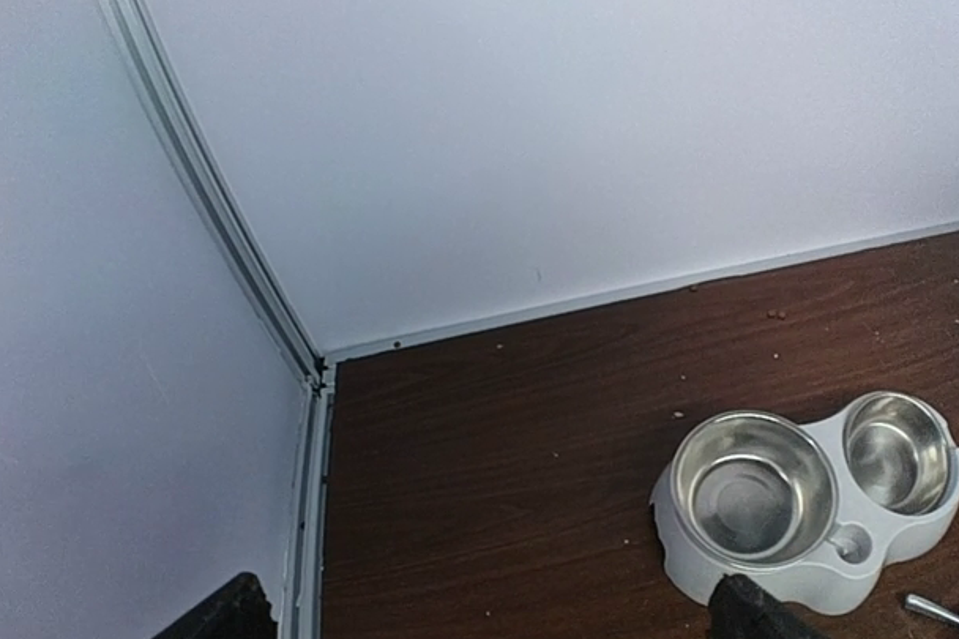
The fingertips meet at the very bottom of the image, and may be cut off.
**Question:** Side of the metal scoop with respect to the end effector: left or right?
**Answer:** right

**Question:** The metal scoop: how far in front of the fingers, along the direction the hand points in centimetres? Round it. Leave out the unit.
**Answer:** 12

